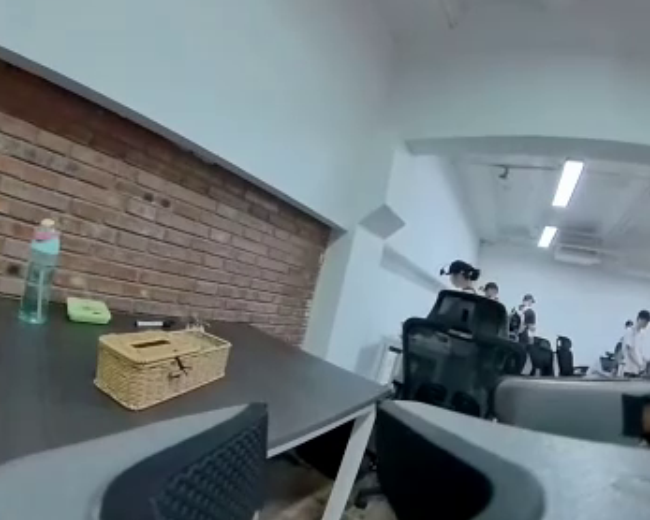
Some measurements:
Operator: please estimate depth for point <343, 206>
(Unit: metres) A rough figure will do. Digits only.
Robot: 1.7
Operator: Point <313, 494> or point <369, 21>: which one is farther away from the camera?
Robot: point <369, 21>
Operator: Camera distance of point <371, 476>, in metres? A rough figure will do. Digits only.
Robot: 1.4
